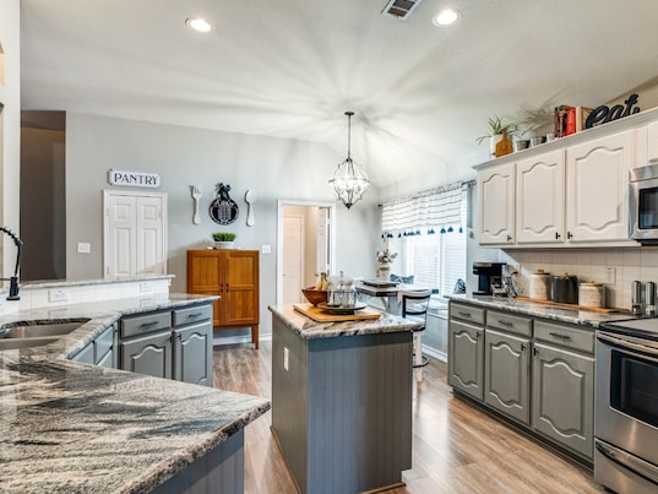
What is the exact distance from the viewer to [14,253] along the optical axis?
9.43 feet

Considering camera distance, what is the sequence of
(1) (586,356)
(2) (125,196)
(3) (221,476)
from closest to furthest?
(3) (221,476) < (1) (586,356) < (2) (125,196)

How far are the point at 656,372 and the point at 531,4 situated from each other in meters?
2.15

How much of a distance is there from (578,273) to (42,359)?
3.35 metres

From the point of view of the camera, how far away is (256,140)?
220 inches

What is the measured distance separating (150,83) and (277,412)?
3399 millimetres

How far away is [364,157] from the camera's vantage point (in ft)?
18.8

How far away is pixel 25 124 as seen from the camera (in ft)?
17.1

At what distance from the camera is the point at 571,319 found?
7.42 ft

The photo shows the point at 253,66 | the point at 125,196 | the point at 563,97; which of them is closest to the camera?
the point at 563,97

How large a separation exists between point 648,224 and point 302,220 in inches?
227

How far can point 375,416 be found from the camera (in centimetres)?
208

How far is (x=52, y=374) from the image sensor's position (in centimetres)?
125

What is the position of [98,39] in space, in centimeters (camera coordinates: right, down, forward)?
(-185, -167, 322)

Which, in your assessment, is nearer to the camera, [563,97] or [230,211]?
[563,97]

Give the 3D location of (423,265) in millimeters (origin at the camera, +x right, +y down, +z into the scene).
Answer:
(1310, 254, 5220)

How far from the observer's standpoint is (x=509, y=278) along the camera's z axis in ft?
11.2

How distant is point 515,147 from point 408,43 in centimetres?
121

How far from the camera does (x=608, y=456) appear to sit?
1973 millimetres

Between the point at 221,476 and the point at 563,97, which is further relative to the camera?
the point at 563,97

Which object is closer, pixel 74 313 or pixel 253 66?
pixel 74 313

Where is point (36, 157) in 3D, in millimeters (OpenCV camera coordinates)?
(-4015, -1229, 5540)

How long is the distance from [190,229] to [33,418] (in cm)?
457
